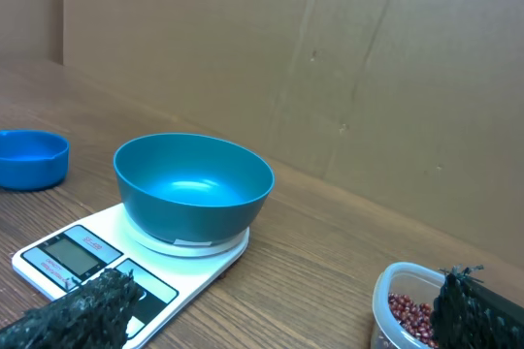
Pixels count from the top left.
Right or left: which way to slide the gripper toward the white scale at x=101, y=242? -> left
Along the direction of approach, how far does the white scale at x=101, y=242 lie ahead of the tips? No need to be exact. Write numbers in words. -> seven inches
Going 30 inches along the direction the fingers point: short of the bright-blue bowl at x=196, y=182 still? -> no
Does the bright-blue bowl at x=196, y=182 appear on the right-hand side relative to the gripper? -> no
